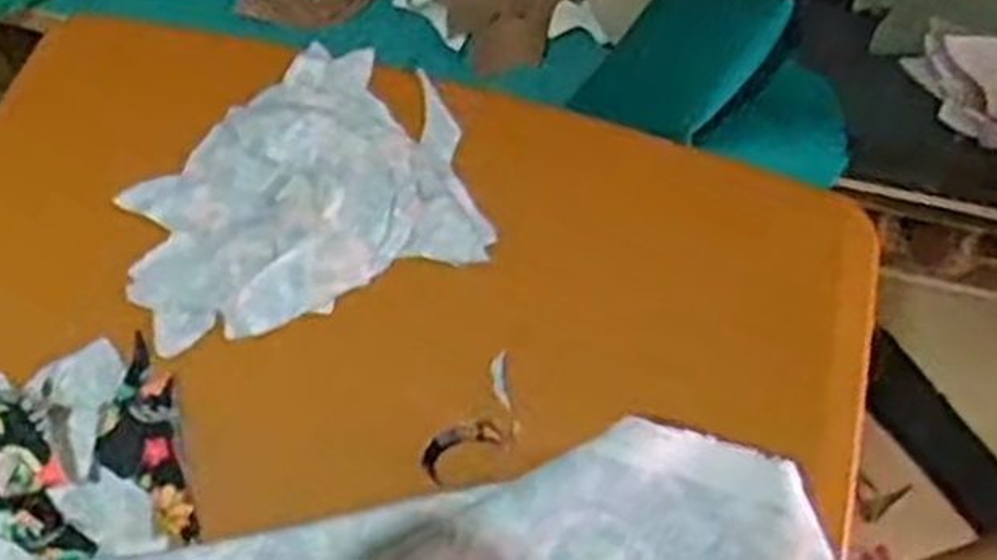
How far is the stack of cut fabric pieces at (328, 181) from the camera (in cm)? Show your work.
Edge pixels: (126, 292), (463, 183)
Real span: about 18.4 cm
Span in the image = sqrt((463 - 126)^2 + (292 - 183)^2) = 354 px
Focal length: about 1260 px
Distance = focal length * real span / span in the image = 1260 * 18.4 / 354 = 65.5 cm
